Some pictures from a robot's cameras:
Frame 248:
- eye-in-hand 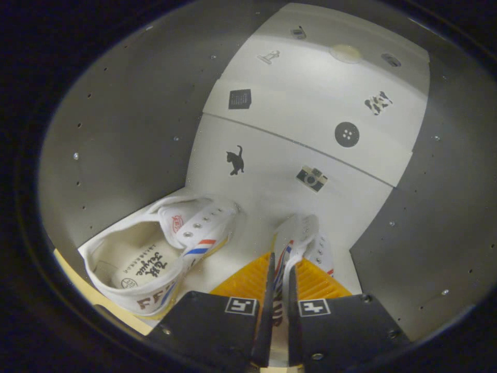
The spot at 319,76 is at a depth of 7.6 inches.
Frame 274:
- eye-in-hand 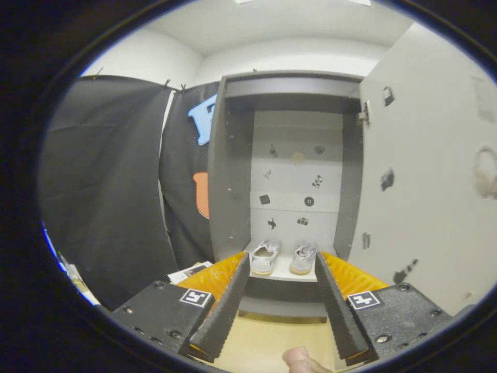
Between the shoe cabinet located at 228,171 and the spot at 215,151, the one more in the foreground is the spot at 215,151.
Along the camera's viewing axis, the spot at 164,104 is 39.8 inches out.
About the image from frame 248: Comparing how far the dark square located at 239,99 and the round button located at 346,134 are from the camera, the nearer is the round button.
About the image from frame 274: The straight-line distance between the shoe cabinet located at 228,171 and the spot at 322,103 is 14.5 inches.
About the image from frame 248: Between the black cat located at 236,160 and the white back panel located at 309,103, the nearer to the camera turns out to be the white back panel.
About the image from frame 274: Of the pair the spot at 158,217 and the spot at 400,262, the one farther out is the spot at 158,217.
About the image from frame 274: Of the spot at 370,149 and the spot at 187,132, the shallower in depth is the spot at 370,149.
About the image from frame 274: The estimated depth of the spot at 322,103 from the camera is 16.7 inches.
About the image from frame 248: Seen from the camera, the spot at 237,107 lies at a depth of 9.6 inches.
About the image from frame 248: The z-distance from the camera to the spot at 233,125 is 10.1 inches.
